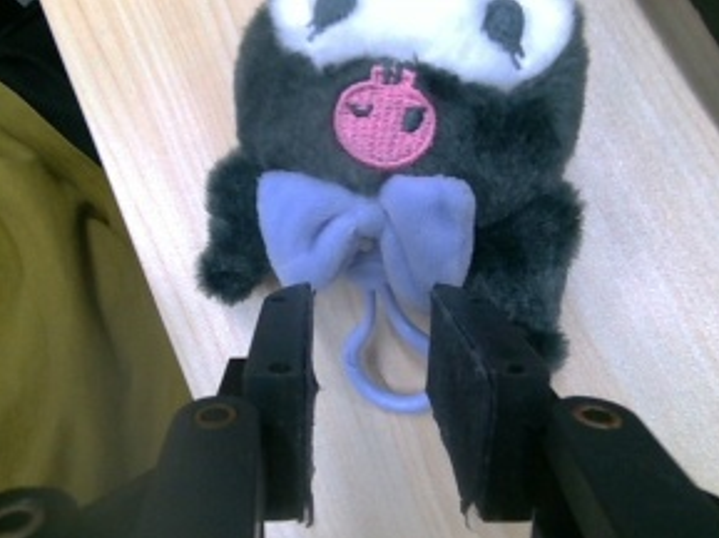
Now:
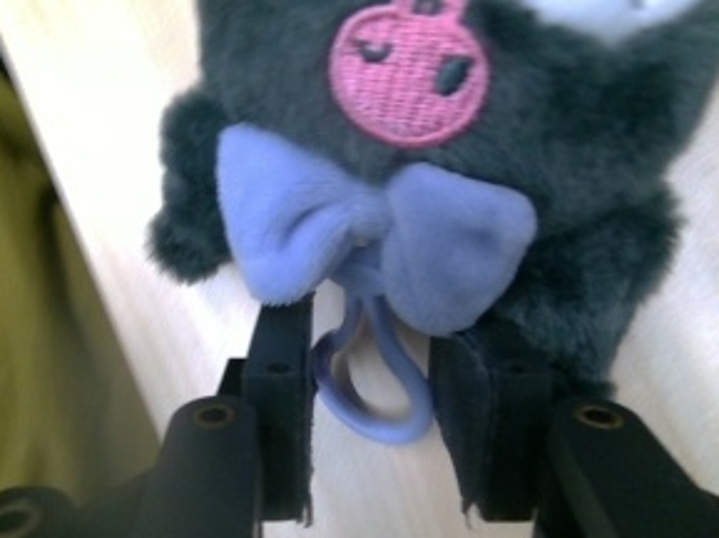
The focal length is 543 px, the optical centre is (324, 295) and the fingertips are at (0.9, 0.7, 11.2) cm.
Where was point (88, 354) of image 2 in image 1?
[113, 341]
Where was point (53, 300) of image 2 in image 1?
[85, 293]
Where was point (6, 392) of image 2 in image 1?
[38, 376]
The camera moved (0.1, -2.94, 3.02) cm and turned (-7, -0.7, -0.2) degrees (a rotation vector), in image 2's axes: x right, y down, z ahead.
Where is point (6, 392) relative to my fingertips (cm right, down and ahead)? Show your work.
Same point in image 1: (38, 376)
Lens distortion: small
Corrected for the turn = (38, 376) rotated by (7, 0.7, 0.2) degrees = (49, 308)
Disparity in y = 308 - 392 = -84 px
Pixels from centre = 308 - 295 = 13 px
Depth = (focal length * move down - pixels from centre * move ahead) / disparity = (543 * (-2.94) - 13 * 3.02) / (-84) = (-1596.42 - 39.26) / (-84) = -1635.68 / (-84) = 19.5 cm
Right of the camera: about -11.6 cm
Down from the camera: about 3.5 cm
Offset = (right, down, depth) - fingertips = (-11.6, 3.5, 19.5) - (0.9, 0.7, 11.2) = (-12.5, 2.8, 8.3) cm
If I closed now, would that point be between the fingertips? no
